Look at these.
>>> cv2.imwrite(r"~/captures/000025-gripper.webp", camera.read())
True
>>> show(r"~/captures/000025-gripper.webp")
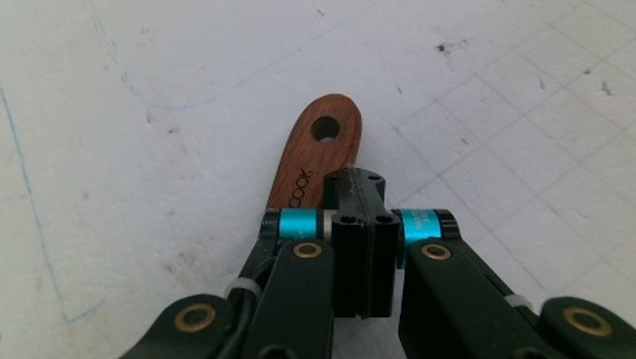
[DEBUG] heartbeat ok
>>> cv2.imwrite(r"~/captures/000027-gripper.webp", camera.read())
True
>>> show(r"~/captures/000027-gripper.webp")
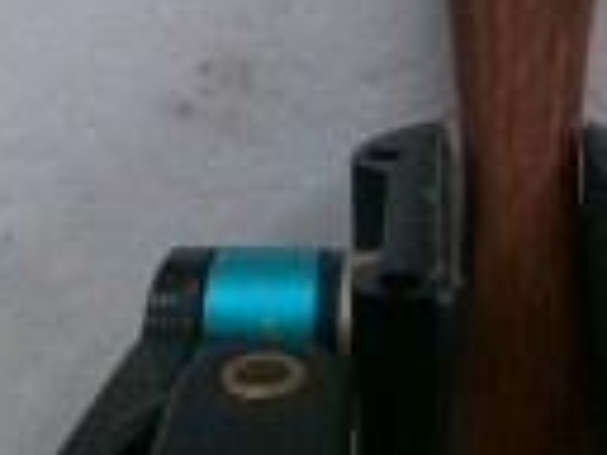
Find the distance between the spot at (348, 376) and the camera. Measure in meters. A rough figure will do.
Approx. 0.07 metres

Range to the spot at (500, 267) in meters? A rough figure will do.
Approx. 0.09 metres

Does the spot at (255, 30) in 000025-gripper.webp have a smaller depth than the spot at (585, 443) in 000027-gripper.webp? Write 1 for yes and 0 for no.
0

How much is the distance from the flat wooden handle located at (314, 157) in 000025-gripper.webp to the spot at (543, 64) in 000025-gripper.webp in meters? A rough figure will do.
Approx. 0.10 metres

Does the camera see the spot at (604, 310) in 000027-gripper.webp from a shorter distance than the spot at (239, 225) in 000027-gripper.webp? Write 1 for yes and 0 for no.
1

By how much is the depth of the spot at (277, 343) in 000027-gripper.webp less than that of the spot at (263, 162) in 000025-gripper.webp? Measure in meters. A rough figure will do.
0.05 metres

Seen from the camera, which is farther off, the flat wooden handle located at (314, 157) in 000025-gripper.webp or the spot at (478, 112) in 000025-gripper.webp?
The spot at (478, 112) in 000025-gripper.webp

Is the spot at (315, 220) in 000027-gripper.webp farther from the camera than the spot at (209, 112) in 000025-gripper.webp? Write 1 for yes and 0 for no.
0

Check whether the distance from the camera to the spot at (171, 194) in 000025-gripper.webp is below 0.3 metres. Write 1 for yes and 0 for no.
1

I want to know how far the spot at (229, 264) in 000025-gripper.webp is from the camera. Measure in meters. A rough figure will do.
Approx. 0.11 metres

